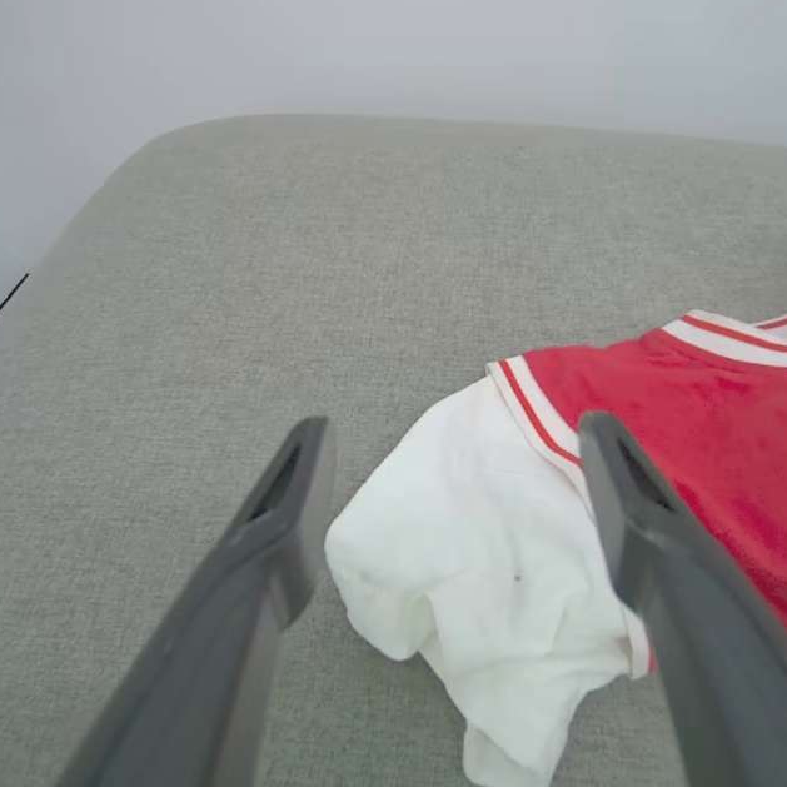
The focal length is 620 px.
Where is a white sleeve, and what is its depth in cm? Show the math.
Pixel: (461, 539)
Edge pixels: (388, 457), (576, 704)
Size in pixels = sqrt((576 - 388)**2 + (704 - 457)**2) = 310 px
Real size ~ 9.4 cm
Distance = focal length * real size / size in pixels = 620 * 9.4 / 310 = 18.8 cm
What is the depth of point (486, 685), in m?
0.173
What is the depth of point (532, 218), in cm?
34.3
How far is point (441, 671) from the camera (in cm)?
18.5
